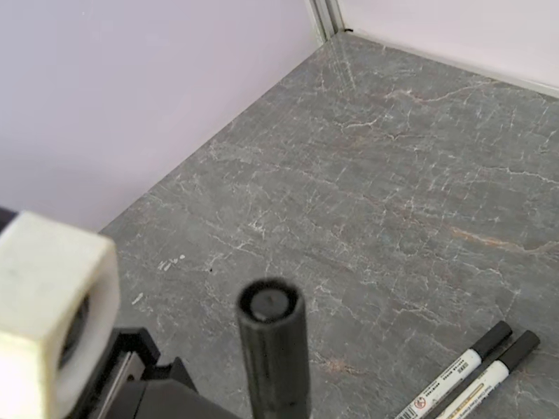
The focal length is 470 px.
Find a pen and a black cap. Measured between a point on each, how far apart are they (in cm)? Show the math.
Pen: at (454, 413), depth ≈ 34.7 cm
Black cap: at (272, 326), depth ≈ 8.3 cm
Difference across the image ≈ 14.4 cm
Depth difference = 34.7 - 8.3 = 26.4 cm
Straight-line distance = √(difference across the image² + depth difference²) = √(14.4² + 26.4²) = 30.1 cm
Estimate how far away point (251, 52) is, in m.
0.722
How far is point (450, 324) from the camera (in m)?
0.402
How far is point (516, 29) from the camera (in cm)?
53.1
